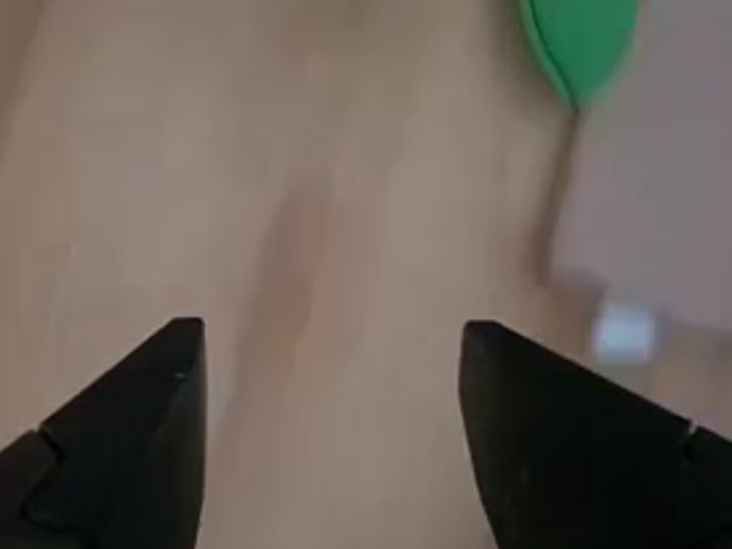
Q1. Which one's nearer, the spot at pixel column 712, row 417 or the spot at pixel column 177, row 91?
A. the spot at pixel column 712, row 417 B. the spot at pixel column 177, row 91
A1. B. the spot at pixel column 177, row 91

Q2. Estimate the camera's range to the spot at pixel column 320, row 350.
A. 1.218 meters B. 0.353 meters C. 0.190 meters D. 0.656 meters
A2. B. 0.353 meters

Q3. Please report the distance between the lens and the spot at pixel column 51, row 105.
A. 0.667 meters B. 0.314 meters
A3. B. 0.314 meters

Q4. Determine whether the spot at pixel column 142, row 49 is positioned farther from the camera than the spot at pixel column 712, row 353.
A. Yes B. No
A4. B. No

